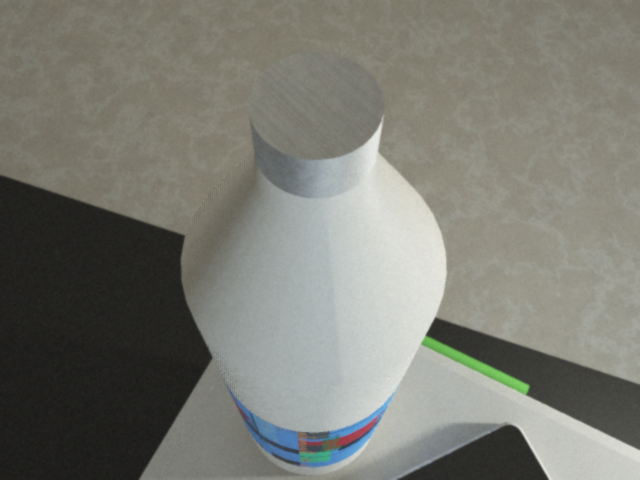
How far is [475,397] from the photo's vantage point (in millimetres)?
419

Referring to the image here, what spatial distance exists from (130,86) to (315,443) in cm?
172.8

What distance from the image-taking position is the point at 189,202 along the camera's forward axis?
5.426 feet

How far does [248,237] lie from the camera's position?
6.49 inches

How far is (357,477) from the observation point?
1.296 ft

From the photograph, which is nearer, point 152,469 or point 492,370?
point 152,469

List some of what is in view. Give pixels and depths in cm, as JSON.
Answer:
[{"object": "bottle", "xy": [313, 266], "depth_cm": 16.1}]

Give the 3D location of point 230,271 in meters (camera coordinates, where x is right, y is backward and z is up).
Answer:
(-0.025, -0.175, -0.009)

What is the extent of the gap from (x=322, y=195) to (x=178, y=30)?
1.95 metres

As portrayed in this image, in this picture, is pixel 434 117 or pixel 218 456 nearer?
pixel 218 456

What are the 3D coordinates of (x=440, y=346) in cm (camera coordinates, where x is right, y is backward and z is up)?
(10.0, -52.0, -8.9)

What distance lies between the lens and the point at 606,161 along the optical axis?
1.73 metres

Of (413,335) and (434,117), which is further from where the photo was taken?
(434,117)

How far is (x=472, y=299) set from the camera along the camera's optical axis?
1542 millimetres

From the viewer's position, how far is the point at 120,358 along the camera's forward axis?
2.541ft

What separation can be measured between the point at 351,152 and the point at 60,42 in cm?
202.5

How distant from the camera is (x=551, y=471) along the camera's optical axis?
39.8 cm

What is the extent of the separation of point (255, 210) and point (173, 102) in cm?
173.7
